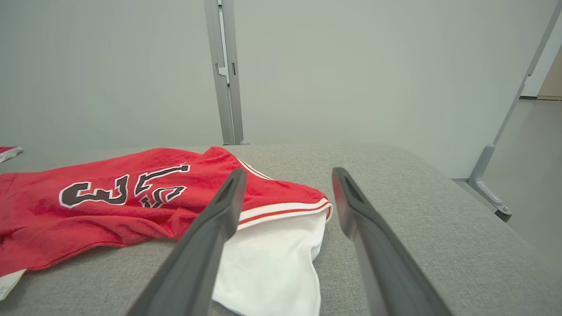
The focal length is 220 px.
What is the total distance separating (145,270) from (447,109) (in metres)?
0.901

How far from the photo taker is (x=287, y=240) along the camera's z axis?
0.216m

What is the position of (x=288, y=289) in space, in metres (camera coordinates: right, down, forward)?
(0.007, 0.114, 0.183)

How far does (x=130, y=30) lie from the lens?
0.553m

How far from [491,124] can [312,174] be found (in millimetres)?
821

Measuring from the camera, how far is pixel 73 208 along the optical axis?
234mm

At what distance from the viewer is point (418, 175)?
1.252 ft

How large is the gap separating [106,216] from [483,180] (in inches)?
48.16

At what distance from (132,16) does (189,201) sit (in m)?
0.585

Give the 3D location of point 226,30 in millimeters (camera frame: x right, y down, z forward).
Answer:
(-146, -339, 573)

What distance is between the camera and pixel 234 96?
660mm

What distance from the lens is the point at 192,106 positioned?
66.5 cm

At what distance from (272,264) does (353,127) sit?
2.016 feet

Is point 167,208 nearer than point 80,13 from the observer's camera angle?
Yes

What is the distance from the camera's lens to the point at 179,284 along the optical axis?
0.057 m

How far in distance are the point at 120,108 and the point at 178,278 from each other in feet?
2.537

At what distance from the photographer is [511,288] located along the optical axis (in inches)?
8.09

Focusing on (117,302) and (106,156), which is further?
(106,156)

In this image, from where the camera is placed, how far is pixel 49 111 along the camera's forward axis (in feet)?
2.091

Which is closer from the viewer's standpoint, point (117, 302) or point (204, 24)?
point (117, 302)

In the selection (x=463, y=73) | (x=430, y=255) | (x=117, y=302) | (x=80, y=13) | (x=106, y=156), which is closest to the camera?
(x=117, y=302)

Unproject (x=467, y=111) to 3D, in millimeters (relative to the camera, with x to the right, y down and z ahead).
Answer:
(640, -156, 721)

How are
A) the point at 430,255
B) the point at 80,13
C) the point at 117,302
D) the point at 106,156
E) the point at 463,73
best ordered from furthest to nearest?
the point at 463,73
the point at 80,13
the point at 106,156
the point at 430,255
the point at 117,302
